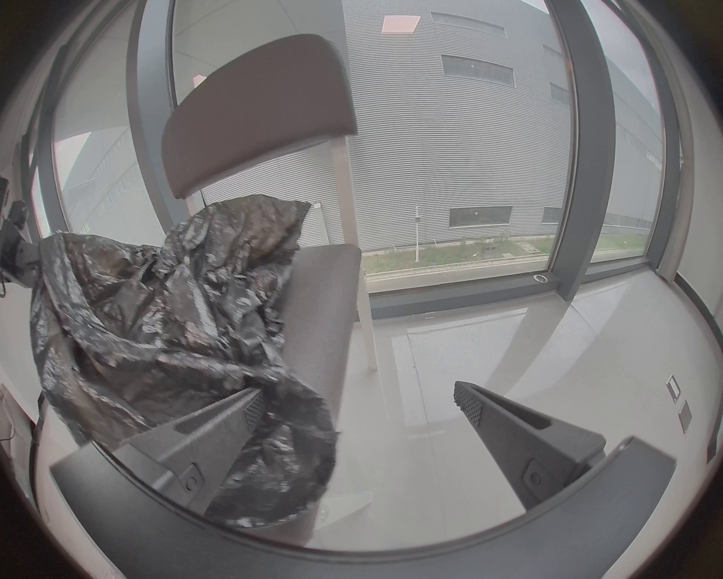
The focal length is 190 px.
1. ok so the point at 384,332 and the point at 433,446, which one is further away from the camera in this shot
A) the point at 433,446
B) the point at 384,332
B
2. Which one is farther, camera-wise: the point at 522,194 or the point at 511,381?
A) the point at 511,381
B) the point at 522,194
B
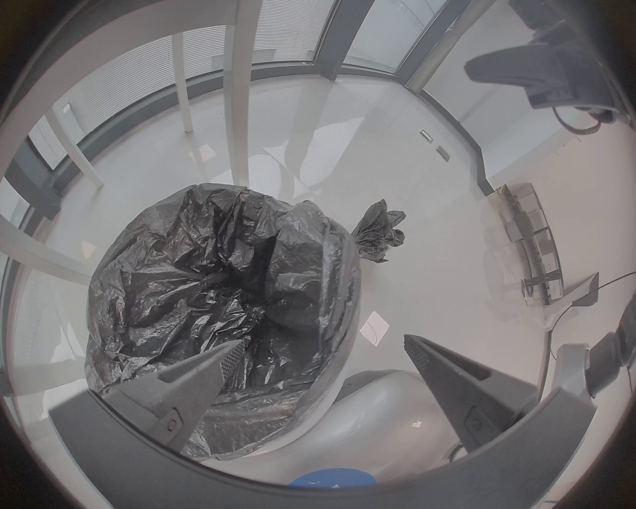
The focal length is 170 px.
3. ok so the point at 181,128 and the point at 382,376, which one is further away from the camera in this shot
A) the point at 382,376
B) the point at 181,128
B
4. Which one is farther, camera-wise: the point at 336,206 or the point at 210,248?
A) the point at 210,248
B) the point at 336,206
B
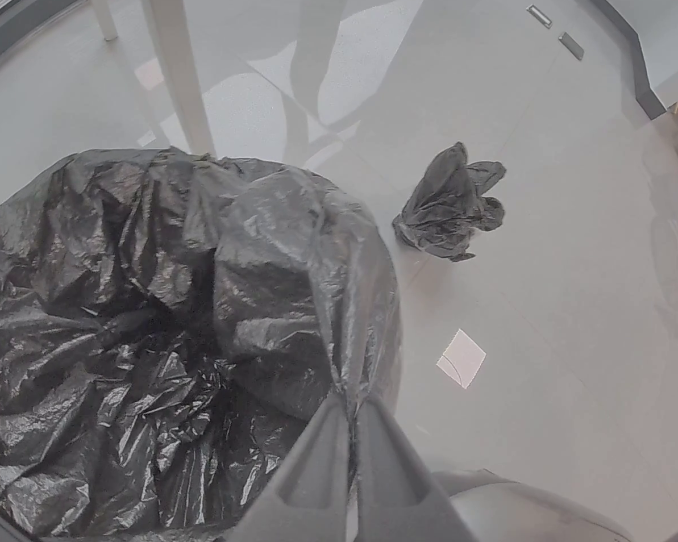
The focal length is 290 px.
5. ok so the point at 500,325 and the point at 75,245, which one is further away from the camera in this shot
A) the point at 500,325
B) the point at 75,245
A
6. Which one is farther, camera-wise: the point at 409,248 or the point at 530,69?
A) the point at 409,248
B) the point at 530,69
B
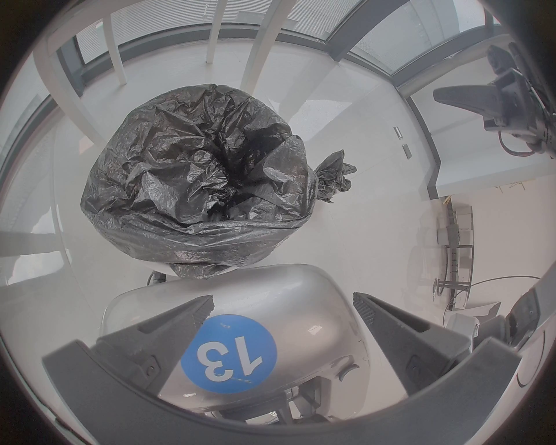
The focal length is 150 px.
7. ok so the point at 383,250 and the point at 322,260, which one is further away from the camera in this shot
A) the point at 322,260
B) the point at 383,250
B
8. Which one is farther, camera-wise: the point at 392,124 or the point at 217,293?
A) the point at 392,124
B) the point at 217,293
A
